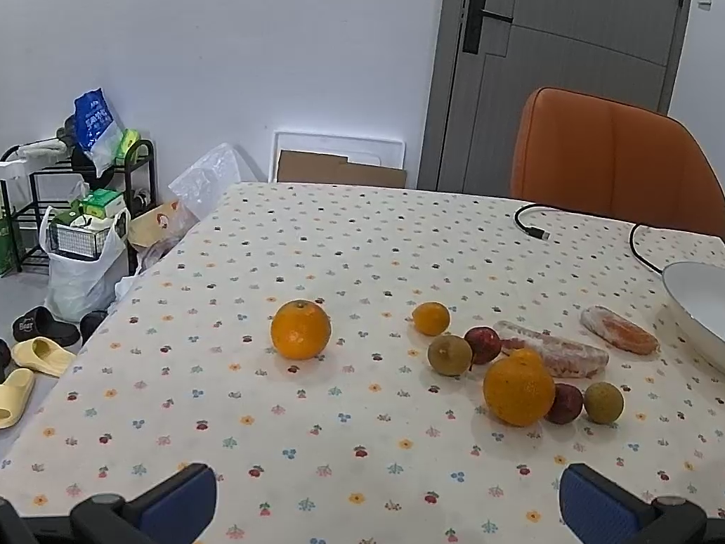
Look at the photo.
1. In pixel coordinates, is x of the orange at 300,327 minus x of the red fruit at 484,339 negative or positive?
negative
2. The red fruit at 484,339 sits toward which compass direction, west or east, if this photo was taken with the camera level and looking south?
west
